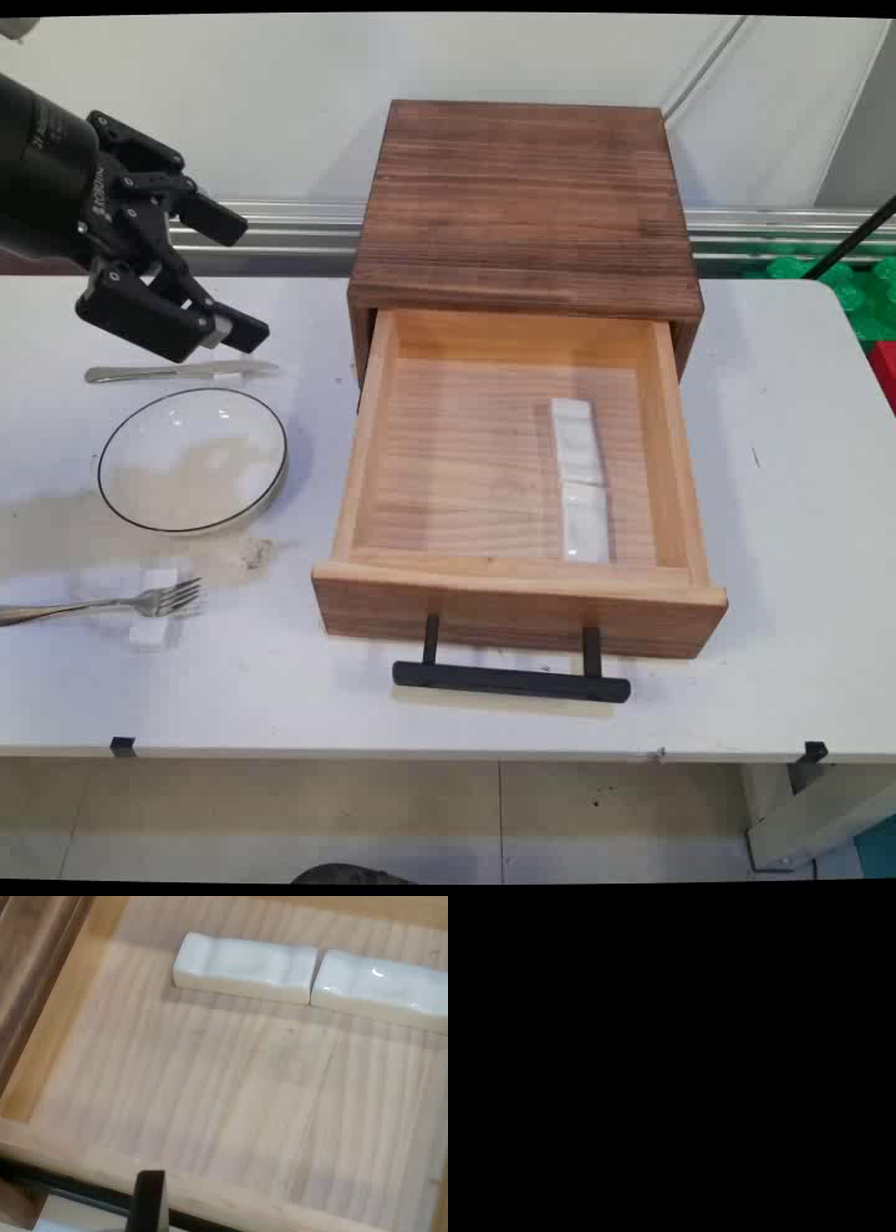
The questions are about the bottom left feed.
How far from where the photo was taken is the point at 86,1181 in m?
0.453

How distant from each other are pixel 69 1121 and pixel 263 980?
0.176 m

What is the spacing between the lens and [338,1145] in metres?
0.514

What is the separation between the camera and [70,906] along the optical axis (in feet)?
1.613

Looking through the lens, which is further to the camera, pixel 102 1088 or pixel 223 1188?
pixel 102 1088

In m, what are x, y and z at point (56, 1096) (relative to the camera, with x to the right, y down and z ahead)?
(-0.124, 0.024, 0.553)

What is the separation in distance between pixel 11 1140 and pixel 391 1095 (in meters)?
0.257

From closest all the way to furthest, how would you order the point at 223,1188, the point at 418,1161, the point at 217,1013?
1. the point at 223,1188
2. the point at 418,1161
3. the point at 217,1013

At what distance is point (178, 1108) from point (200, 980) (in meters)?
0.102

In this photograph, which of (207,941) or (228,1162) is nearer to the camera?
(228,1162)

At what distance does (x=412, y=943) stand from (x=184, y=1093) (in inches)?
8.20

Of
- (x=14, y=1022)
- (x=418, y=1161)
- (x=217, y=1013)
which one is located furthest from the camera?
(x=217, y=1013)

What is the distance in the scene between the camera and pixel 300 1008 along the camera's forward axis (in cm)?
56.5

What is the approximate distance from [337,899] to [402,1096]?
0.166m

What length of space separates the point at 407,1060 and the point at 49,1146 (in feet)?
0.843

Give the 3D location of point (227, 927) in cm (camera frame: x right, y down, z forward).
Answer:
(0.2, -11.0, 60.7)

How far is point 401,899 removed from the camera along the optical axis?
565 mm

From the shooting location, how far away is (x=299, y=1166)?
1.672ft

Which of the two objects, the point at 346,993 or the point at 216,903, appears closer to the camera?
the point at 346,993

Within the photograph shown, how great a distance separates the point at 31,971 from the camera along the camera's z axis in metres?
0.471

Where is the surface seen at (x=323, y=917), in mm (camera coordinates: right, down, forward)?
(78, -116, 601)

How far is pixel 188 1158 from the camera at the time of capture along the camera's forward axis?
52.0 centimetres

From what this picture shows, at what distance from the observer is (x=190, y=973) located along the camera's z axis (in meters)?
0.567
